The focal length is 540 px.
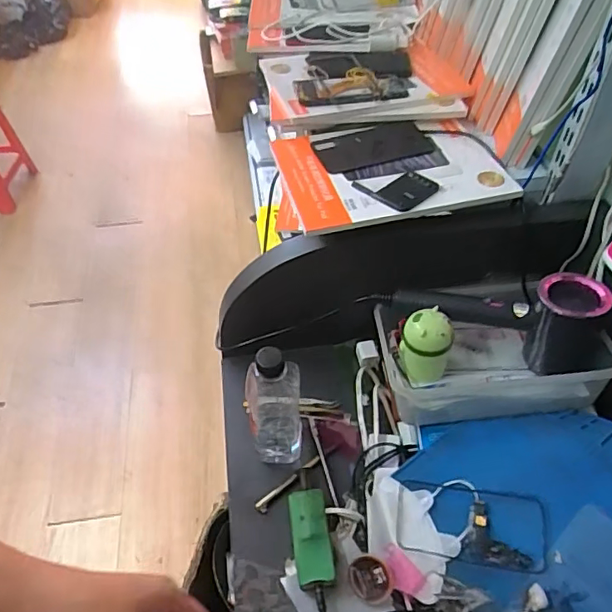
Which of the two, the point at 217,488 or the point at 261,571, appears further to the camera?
the point at 217,488

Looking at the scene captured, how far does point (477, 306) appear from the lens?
2.062ft

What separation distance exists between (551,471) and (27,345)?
170.6 cm

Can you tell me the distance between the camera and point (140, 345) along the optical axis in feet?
5.97

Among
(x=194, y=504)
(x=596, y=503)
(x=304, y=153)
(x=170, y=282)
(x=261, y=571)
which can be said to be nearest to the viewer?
(x=596, y=503)

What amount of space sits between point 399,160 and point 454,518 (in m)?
0.43

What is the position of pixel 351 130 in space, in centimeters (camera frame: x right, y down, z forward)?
(6.2, -24.2, 73.9)

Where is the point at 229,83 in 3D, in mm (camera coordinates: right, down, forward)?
(-328, -960, 2317)

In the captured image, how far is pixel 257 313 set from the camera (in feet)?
2.32

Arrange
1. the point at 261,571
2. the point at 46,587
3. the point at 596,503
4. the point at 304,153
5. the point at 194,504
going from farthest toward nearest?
1. the point at 194,504
2. the point at 304,153
3. the point at 261,571
4. the point at 596,503
5. the point at 46,587

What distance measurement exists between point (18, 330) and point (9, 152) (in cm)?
93.3

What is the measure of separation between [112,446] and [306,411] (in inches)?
42.42

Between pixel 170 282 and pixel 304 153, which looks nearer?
pixel 304 153

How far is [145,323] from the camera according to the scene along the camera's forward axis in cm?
188.9

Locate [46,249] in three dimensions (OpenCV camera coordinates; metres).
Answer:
(-1.027, -0.225, 2.122)

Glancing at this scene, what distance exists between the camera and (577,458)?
56.2 centimetres

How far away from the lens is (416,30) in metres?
0.89

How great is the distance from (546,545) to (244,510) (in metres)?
0.33

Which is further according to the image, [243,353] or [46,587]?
[243,353]

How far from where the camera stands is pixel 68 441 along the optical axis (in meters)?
1.60

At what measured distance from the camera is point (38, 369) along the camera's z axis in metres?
1.71

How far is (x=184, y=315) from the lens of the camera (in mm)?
1942

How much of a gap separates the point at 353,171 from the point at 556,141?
240 mm
